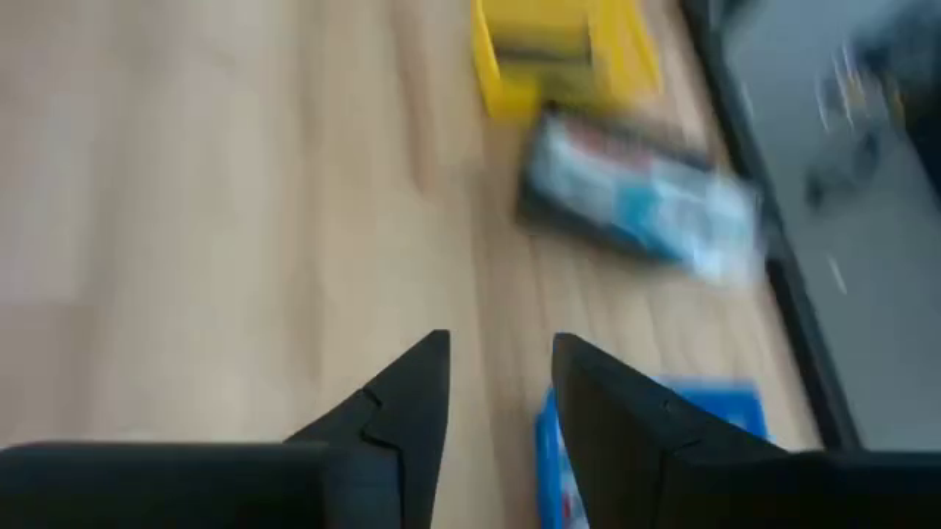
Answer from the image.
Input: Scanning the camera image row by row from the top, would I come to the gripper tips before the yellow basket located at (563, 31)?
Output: no
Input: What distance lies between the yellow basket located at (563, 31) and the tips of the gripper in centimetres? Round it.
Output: 40 cm
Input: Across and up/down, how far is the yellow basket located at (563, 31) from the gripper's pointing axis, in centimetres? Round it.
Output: 8 cm right; 10 cm up
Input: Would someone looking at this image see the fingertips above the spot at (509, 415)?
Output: yes
